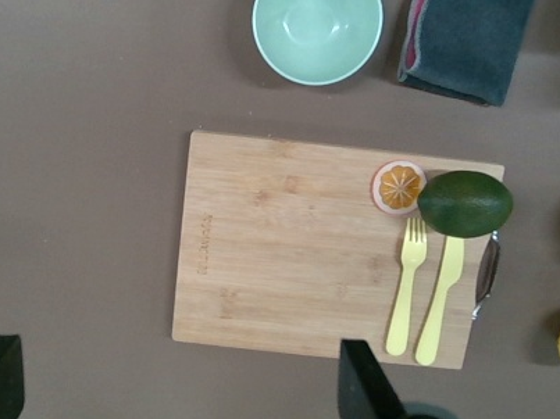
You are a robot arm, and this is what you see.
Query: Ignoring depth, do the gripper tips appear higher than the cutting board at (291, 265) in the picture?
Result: No.
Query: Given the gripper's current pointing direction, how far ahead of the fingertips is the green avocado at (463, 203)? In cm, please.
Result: 33.6 cm.
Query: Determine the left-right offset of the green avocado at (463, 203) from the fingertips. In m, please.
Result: Right 0.241 m.
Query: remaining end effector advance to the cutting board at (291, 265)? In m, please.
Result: 0.403 m.
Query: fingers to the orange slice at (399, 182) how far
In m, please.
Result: 0.437 m.
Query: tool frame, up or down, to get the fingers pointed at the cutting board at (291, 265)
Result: Down.
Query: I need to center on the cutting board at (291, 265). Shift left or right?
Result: Right.
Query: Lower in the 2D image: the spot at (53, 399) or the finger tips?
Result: The spot at (53, 399).
